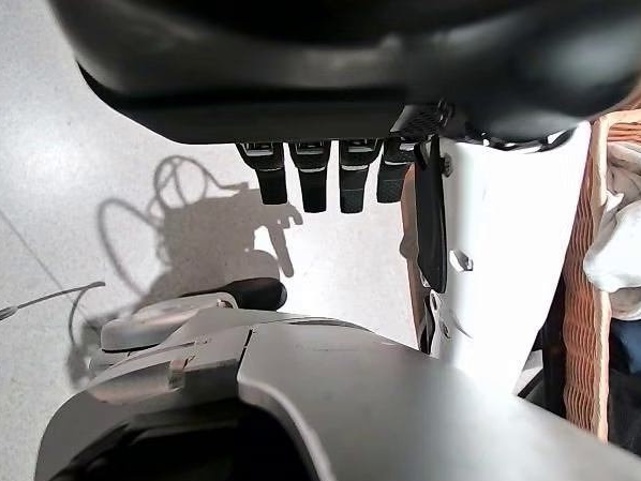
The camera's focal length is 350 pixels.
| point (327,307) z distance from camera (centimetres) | 64 |
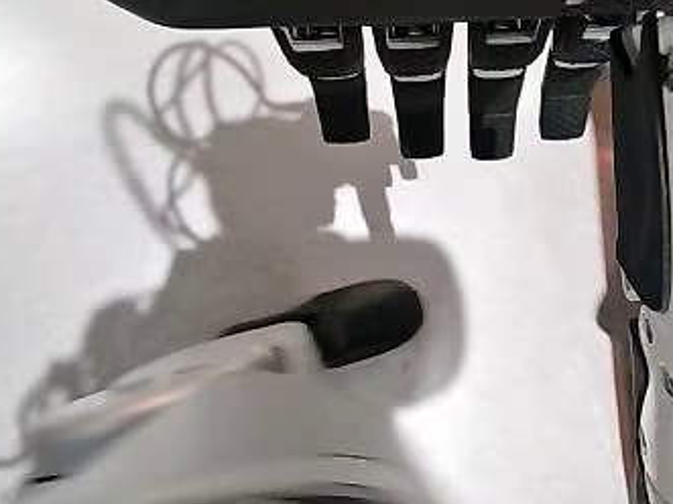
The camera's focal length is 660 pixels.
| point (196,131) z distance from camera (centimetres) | 58 |
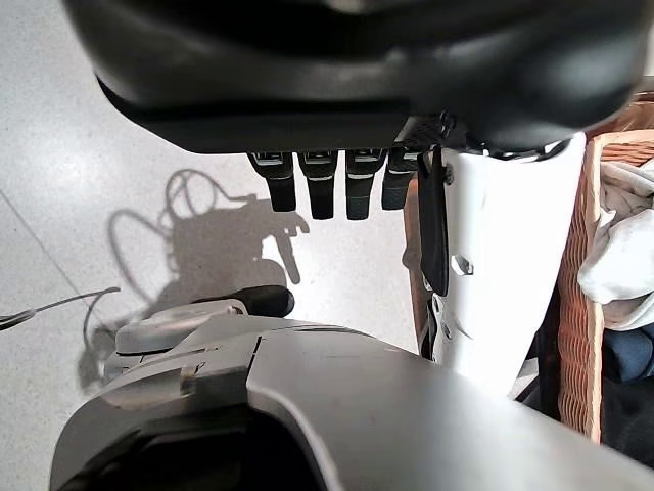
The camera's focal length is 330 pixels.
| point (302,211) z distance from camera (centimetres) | 62 |
